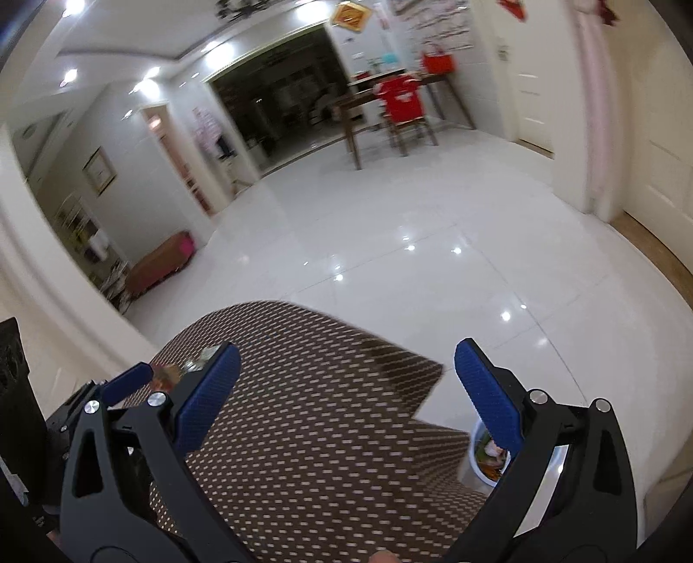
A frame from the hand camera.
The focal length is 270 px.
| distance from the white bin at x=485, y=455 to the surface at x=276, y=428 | 0.7m |
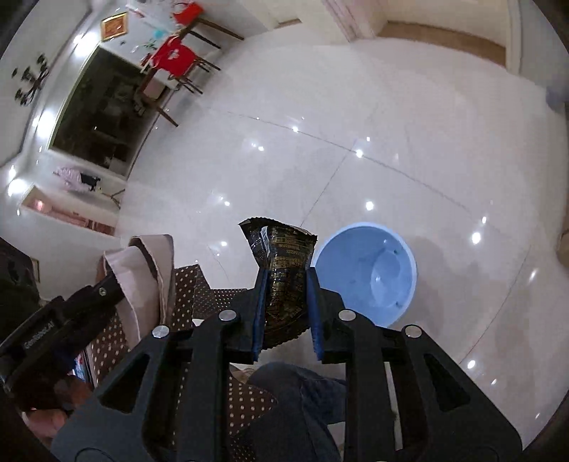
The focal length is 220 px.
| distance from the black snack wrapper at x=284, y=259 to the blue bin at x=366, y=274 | 0.6m |
